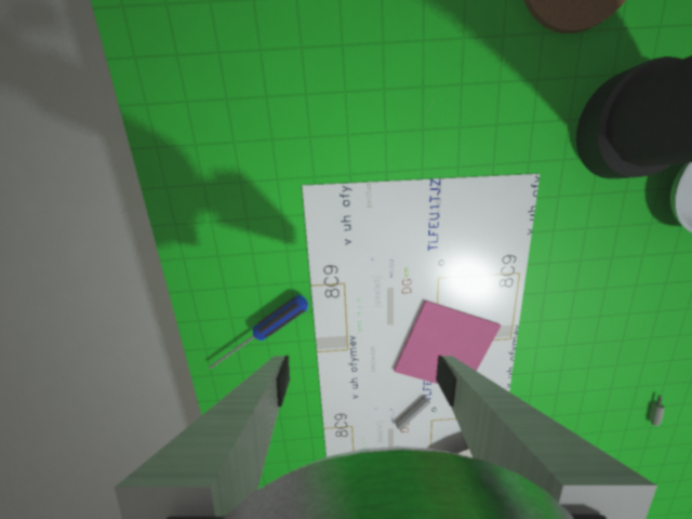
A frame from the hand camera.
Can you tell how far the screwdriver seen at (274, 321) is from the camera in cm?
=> 23 centimetres.
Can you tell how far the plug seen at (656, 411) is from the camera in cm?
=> 29 centimetres.
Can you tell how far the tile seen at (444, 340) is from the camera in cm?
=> 26 centimetres.
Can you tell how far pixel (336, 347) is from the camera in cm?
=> 26 centimetres.
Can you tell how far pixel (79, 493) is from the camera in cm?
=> 110 centimetres.
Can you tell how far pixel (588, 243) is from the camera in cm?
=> 24 centimetres.
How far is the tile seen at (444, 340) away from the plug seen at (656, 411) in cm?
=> 29 centimetres.
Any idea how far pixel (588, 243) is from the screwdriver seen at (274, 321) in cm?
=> 32 centimetres.
